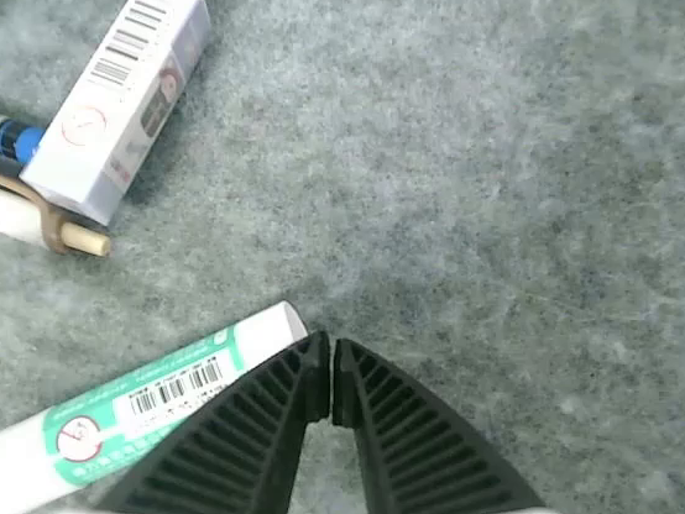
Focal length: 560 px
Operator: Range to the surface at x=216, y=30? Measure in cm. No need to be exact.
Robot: 15 cm
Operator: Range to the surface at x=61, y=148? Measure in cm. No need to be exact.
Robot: 13 cm
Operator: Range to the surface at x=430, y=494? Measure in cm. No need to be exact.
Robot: 8 cm
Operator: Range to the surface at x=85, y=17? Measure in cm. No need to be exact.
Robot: 16 cm
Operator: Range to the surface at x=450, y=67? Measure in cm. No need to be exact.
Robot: 14 cm
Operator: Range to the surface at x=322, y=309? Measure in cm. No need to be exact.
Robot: 14 cm
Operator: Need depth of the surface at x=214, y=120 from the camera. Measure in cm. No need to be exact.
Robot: 15 cm
